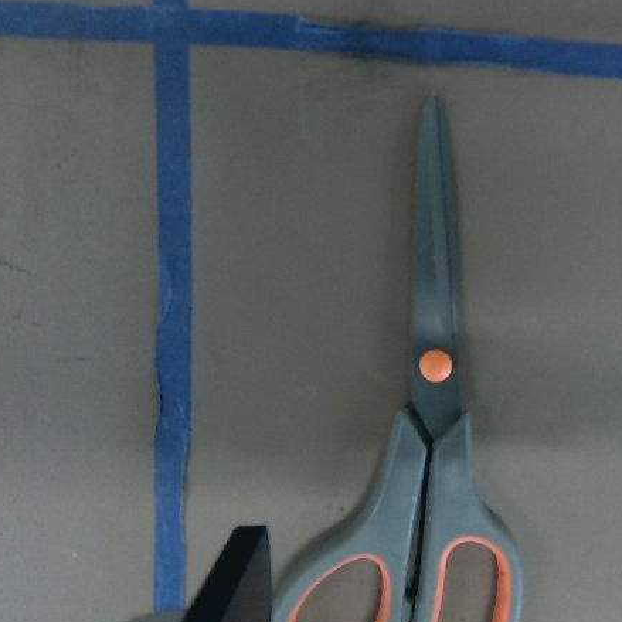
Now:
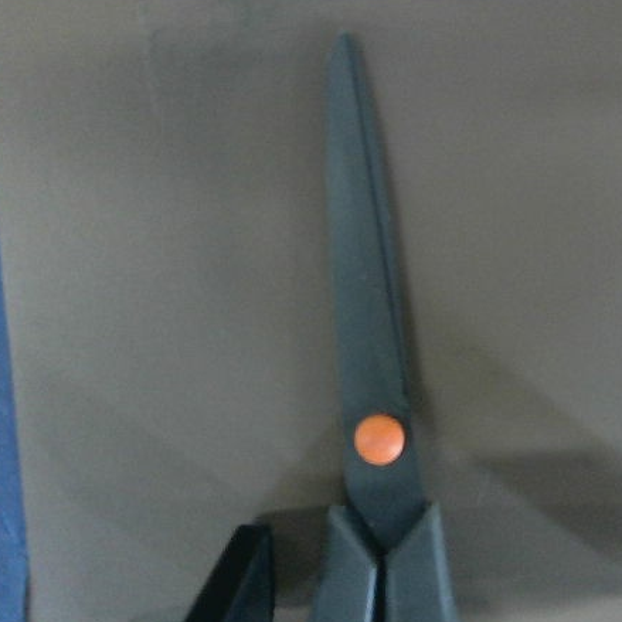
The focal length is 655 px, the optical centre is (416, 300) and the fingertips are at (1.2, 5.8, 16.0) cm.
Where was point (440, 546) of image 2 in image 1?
[469, 438]
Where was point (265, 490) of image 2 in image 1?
[354, 393]
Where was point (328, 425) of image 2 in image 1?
[400, 353]
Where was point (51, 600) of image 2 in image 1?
[203, 458]
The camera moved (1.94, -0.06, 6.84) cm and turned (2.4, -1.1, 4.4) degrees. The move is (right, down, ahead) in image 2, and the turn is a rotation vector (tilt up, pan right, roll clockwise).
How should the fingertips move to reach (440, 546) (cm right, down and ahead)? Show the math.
Match in image 1: (469, 438)
Lens distortion: small
Without the rotation = (469, 438) rotated by (-2.4, 1.1, -4.4) degrees = (494, 462)
Disparity in y = 462 - 546 = -84 px
Pixels from centre = 462 - 300 = 162 px
Depth = (focal length * move down - pixels from centre * move ahead) / disparity = (655 * (-0.06) - 162 * 6.84) / (-84) = (-39.3 - 1108.08) / (-84) = -1147.38 / (-84) = 13.7 cm
Right of the camera = (x - centre x) * depth / focal length = (440 - 416) * 13.7 / 655 = 0.5 cm
Down from the camera = (y - centre y) * depth / focal length = (546 - 300) * 13.7 / 655 = 5.1 cm
Offset = (right, down, depth) - fingertips = (0.5, 5.1, 13.7) - (1.2, 5.8, 16.0) = (-0.7, -0.7, -2.3) cm
Between the fingers? yes
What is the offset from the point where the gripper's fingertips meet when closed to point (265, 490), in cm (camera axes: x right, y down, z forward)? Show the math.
Match in image 1: (354, 393)
Lens distortion: small
Without the rotation = (354, 393) rotated by (-2.4, 1.1, -4.4) degrees = (375, 425)
Disparity in x = 375 - 265 = 110 px
Pixels from centre = 375 - 416 = -41 px
Depth = (focal length * move right - pixels from centre * move ahead) / disparity = (655 * 1.94 - (-41) * 6.84) / 110 = (1270.7 - (-280.44)) / 110 = 1551.14 / 110 = 14.1 cm
Right of the camera = (x - centre x) * depth / focal length = (265 - 416) * 14.1 / 655 = -3.3 cm
Down from the camera = (y - centre y) * depth / focal length = (490 - 300) * 14.1 / 655 = 4.1 cm
Offset = (right, down, depth) - fingertips = (-3.3, 4.1, 14.1) - (1.2, 5.8, 16.0) = (-4.5, -1.7, -1.9) cm
Between the fingers? no
